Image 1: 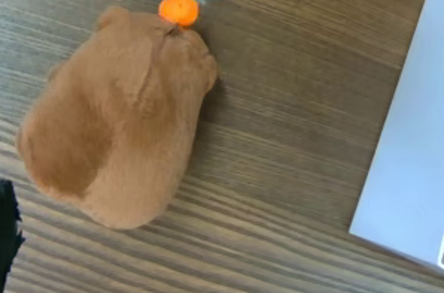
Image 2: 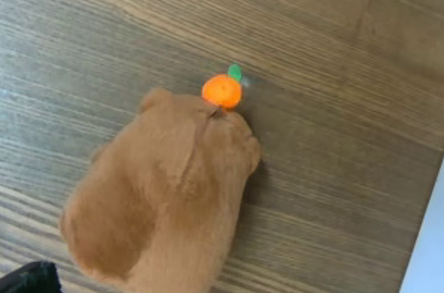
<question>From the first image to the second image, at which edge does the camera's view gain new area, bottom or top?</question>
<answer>top</answer>
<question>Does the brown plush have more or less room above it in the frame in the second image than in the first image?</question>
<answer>more</answer>
